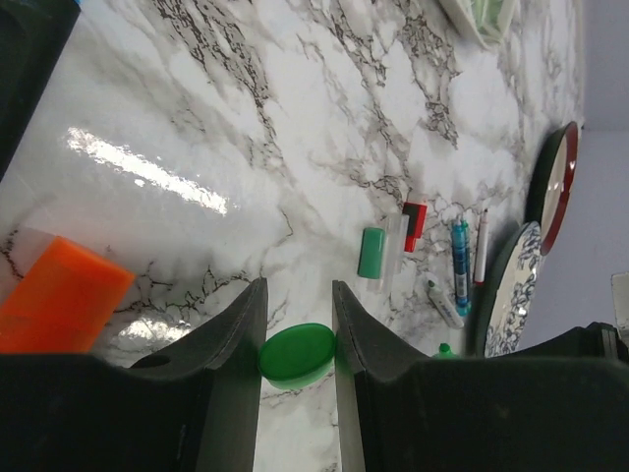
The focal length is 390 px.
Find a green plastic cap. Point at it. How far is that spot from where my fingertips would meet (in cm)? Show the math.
Where the fingertips would meet: pixel (300, 289), depth ≈ 14.9 cm
Green plastic cap: pixel (296, 358), depth ≈ 11.8 cm
Forward = object depth - fingertip depth = 11.8 - 14.9 = -3.1 cm
Right of the fingertips ≈ 0.0 cm
Down from the fingertips ≈ 1.7 cm
Total distance = √(forward² + right² + down²) = √((-3.1)² + 0.0² + 1.7²) = 3.5 cm
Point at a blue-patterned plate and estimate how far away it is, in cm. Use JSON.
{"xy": [509, 285], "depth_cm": 52.7}
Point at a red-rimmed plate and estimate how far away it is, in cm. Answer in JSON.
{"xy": [541, 210], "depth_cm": 51.1}
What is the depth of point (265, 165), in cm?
16.5
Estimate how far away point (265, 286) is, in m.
0.142
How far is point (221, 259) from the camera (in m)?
0.158
